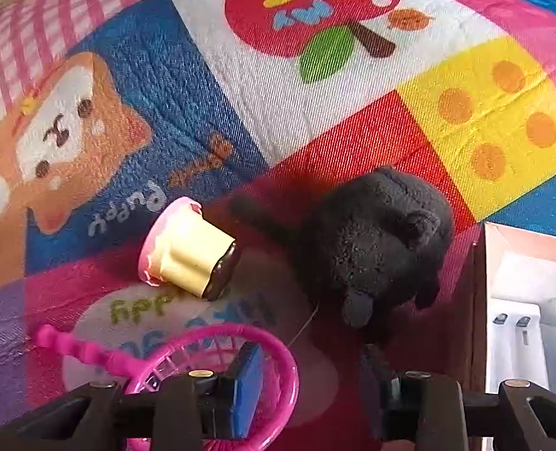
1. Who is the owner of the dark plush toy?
The owner of the plush toy cannot be determined from the photo.
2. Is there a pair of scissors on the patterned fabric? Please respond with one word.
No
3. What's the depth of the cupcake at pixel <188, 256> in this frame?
9.4 inches
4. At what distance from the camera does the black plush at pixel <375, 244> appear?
8.2 inches
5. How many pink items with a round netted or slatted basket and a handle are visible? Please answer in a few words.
One pink item
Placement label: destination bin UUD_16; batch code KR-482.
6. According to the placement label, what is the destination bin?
The destination bin is UUD_16.
